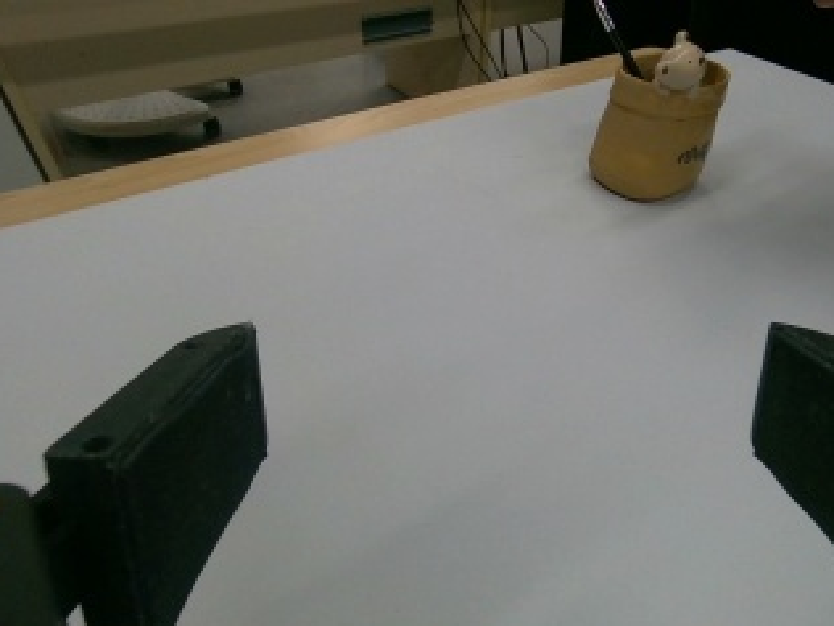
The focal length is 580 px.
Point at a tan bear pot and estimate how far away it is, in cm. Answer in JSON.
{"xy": [653, 143], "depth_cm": 37.4}
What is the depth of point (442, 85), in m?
1.89
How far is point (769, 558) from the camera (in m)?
0.21
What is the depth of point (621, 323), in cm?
30.6
